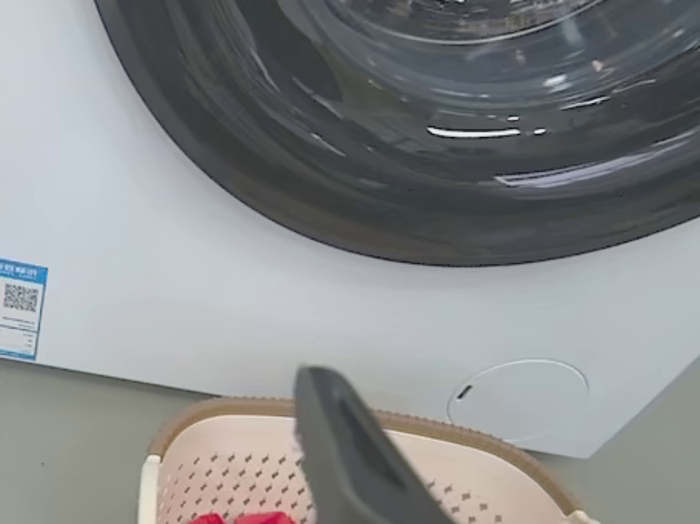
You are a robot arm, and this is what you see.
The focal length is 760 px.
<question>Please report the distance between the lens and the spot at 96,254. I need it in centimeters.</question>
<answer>53 centimeters</answer>
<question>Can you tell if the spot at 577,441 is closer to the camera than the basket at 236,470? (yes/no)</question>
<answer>no</answer>
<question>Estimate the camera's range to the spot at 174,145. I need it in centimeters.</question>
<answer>48 centimeters</answer>
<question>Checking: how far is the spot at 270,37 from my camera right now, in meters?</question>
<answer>0.44 meters</answer>
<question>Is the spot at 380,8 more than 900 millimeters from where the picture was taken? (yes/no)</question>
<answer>no</answer>
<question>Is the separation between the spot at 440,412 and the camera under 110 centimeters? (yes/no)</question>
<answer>yes</answer>
